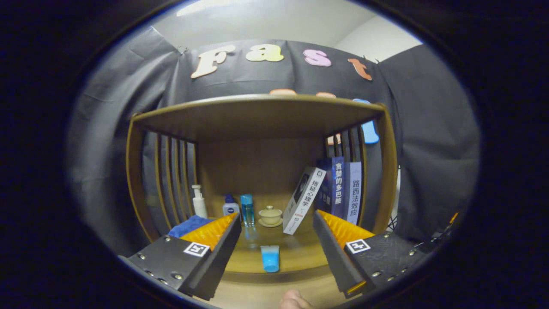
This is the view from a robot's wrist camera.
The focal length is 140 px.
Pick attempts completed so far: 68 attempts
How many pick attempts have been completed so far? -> 68 pick attempts have been completed so far.
Guess how far the pale lidded tea cup at pixel (270, 215) is from the lens. (Unit: m) Format: JSON -> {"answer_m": 0.43}
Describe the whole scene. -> A gripper with two dark jaws and orange parts reaches toward a wooden shelf holding bottles, a small lidded container, a tube and some books. Dark fabric covers the wall behind, with colourful letters attached above the shelf. The view is through a round fisheye lens with black around the edges.
Which is closer to where the photo was taken from, the wooden top board at pixel (257, 111) or the white pump bottle at pixel (199, 201)? Format: JSON -> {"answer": "wooden top board"}
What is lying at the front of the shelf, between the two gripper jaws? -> A small blue tube
distance from camera to the small blue tube at pixel (270, 258), in m? Format: JSON -> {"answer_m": 0.23}
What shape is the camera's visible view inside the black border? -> The visible view is roughly circular.
Tell me the distance from the camera to the white book at pixel (303, 200). (Unit: m) Format: JSON -> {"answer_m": 0.37}
